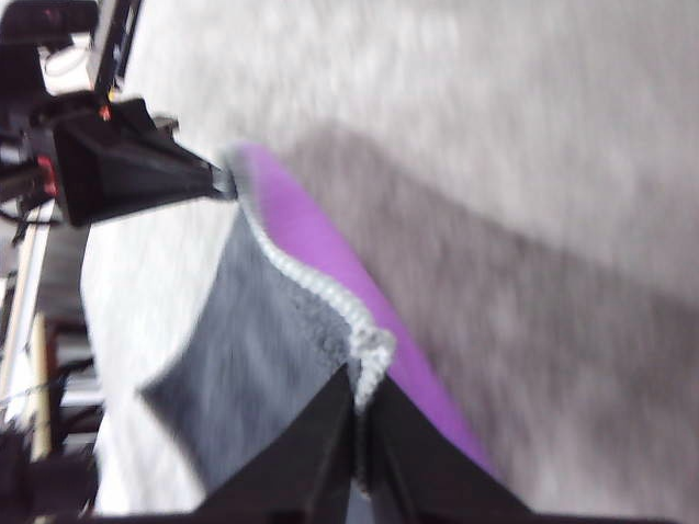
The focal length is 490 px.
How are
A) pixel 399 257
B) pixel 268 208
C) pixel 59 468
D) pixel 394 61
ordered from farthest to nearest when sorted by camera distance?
pixel 59 468 → pixel 268 208 → pixel 394 61 → pixel 399 257

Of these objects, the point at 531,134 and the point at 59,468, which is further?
the point at 59,468

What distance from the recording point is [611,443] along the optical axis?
0.12 metres

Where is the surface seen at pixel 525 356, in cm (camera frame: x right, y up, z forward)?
(4.9, -2.7, 13.8)

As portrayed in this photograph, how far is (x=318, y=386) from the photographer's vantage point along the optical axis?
0.22 metres

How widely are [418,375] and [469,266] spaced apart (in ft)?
0.13

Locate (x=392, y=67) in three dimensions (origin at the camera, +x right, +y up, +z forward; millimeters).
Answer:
(18, 83, 211)

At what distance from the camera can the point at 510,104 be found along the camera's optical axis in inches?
6.16

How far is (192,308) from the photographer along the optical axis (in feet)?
1.20

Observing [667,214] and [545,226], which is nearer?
[667,214]

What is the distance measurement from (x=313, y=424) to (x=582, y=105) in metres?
0.11

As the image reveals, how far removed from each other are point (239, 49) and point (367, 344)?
0.33 metres

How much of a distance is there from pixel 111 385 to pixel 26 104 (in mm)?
368

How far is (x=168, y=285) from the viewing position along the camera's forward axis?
42.0cm

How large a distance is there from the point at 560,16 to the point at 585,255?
7.4 centimetres

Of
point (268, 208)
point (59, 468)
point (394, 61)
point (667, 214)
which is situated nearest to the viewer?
point (667, 214)

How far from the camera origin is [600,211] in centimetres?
12.7

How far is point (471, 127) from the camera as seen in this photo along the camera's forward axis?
0.17 meters

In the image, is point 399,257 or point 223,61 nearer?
point 399,257

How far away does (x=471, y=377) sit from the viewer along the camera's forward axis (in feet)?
0.50

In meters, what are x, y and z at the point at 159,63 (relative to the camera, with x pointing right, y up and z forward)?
(-0.222, 0.233, 0.588)

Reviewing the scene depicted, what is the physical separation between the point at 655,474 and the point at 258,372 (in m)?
0.19

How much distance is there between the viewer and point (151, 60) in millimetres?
626
